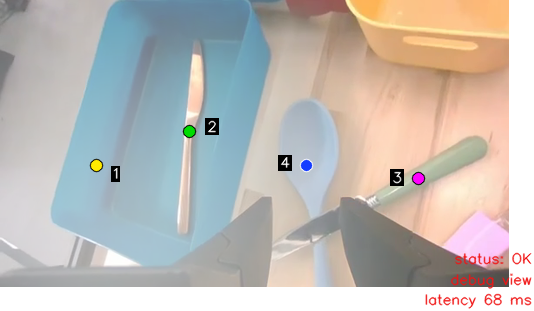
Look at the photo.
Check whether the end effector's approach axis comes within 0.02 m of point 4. no
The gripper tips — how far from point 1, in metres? 0.313 m
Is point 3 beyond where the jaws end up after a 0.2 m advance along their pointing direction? no
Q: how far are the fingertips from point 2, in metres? 0.246 m
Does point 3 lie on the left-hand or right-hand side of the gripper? right
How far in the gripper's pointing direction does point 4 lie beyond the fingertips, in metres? 0.148 m
